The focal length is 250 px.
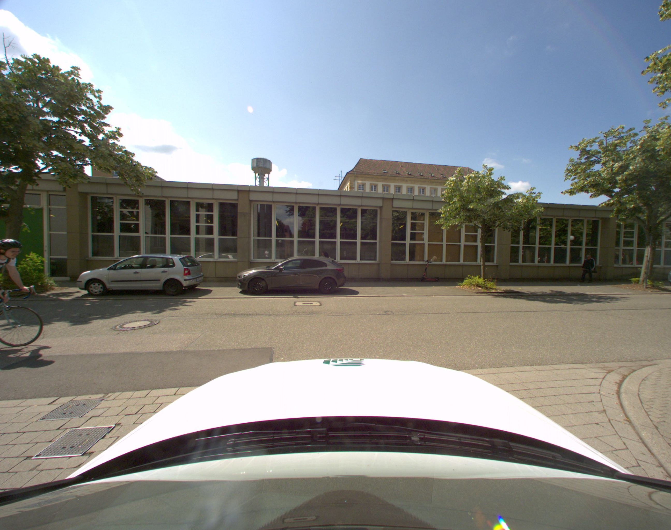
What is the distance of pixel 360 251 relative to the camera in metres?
15.3

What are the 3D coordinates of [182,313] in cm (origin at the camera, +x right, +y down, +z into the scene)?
(-409, 128, 651)

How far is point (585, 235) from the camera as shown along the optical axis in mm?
16572

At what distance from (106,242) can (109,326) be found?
1367cm

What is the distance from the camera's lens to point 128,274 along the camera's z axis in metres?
8.82

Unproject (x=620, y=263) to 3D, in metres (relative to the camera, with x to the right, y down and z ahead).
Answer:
(19.05, 0.00, 17.06)

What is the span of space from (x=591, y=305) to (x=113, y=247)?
20031 mm

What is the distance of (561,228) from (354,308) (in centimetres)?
1898

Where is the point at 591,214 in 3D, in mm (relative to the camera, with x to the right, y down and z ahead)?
(16004, -3108, 15977)

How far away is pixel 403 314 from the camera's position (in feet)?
21.8

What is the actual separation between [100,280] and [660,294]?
23082mm

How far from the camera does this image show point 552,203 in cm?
1544

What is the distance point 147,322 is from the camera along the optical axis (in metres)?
5.49

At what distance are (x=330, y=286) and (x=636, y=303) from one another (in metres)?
10.9

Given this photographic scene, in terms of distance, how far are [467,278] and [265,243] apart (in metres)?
10.6

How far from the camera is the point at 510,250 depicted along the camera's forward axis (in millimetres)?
15220

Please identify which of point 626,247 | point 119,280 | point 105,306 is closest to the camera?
point 105,306

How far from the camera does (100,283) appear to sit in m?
8.74

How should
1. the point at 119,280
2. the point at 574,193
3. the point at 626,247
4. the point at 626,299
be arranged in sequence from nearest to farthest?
the point at 119,280 < the point at 626,299 < the point at 574,193 < the point at 626,247

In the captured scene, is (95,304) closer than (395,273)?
Yes

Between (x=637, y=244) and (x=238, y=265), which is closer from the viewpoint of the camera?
(x=238, y=265)

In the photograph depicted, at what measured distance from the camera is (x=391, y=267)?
1454cm
